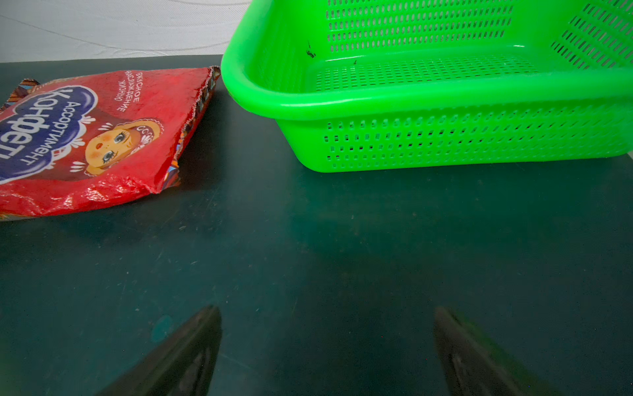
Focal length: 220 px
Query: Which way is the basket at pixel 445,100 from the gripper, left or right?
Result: Pretty sure it's right.
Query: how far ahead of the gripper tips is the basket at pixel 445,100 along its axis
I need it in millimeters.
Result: 85 millimeters along the approach axis.
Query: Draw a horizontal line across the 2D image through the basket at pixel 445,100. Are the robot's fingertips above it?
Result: No.
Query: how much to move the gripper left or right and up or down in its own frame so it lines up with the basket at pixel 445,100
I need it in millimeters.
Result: Move 76 millimeters to the right and 75 millimeters up.
